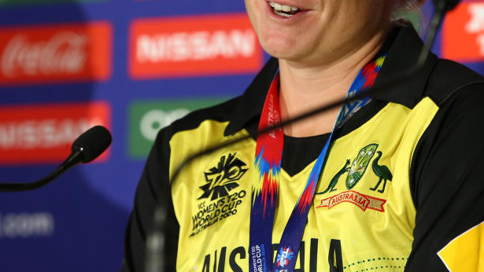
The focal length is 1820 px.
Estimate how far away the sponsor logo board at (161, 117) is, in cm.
480.1
